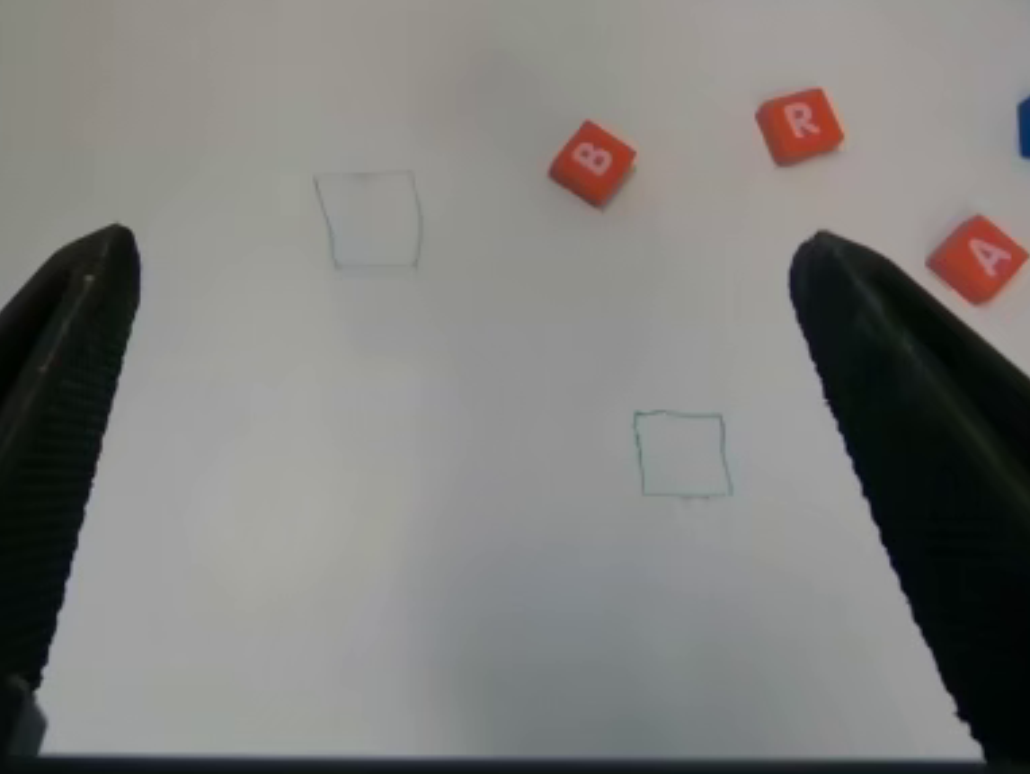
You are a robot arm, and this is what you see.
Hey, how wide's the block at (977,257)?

3.3 centimeters

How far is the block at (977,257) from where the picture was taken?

39.8 centimeters

